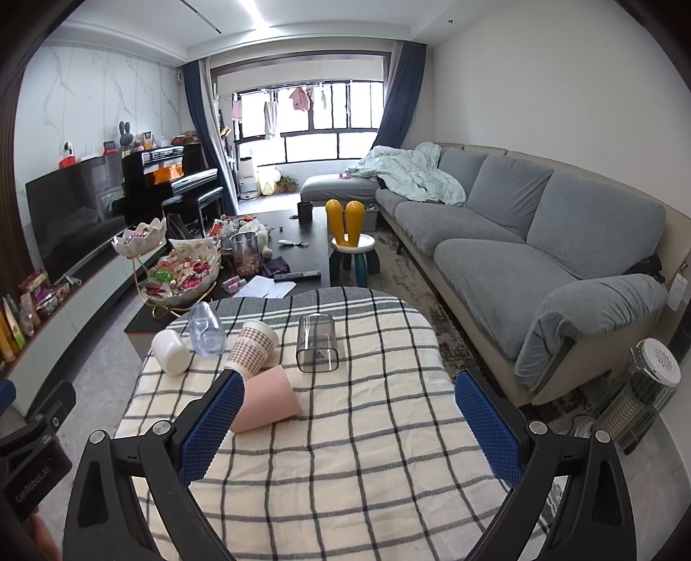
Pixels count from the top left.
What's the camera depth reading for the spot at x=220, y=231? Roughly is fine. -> The depth is 1.1 metres.
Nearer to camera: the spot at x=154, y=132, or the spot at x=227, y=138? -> the spot at x=154, y=132
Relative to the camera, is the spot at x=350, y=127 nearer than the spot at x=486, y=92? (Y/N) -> N
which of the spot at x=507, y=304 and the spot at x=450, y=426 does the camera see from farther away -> That's the spot at x=507, y=304.
